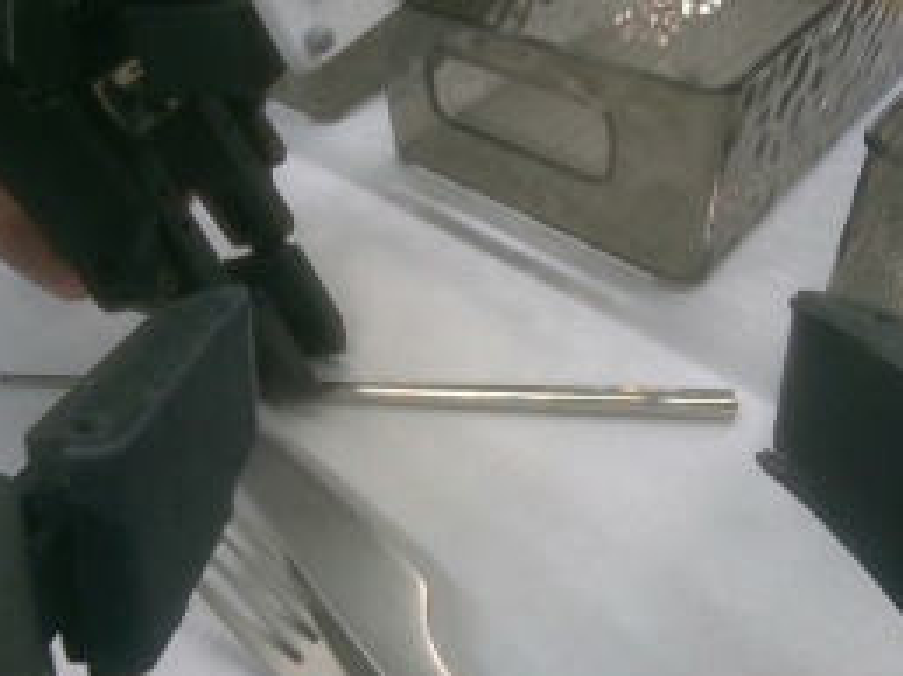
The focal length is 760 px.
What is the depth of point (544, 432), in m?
0.225
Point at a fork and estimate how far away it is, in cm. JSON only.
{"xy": [253, 586], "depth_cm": 19.6}
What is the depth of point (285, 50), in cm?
15.3
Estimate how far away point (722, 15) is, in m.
0.416
